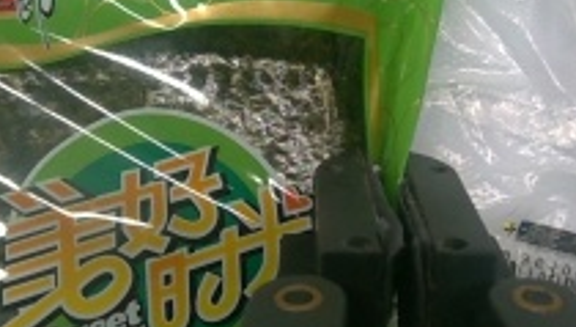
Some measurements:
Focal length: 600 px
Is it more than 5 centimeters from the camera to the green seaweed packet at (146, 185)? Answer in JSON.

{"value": true}

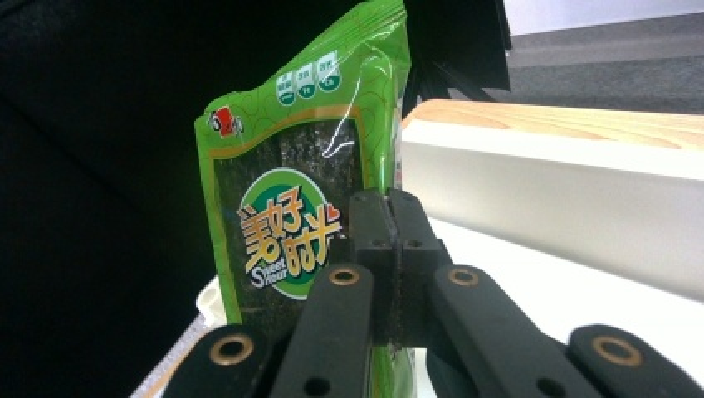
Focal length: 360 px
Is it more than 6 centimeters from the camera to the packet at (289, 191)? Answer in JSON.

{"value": true}

